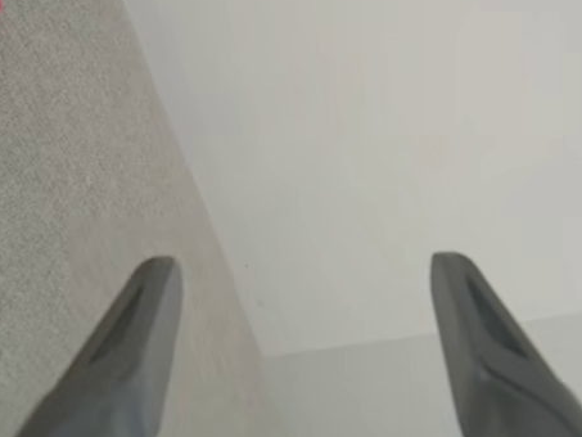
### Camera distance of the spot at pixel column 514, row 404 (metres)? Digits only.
0.073

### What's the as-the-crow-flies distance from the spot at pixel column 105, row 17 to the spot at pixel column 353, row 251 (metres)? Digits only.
0.489

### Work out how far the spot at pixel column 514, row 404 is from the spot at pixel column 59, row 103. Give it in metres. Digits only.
0.240

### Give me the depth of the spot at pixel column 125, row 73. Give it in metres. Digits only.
0.337

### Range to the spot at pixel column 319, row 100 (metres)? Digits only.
0.631

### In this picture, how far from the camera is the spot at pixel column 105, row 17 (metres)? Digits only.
0.327

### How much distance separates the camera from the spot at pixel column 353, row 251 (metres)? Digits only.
0.761

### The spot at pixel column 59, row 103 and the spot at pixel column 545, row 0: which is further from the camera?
spot at pixel column 545, row 0

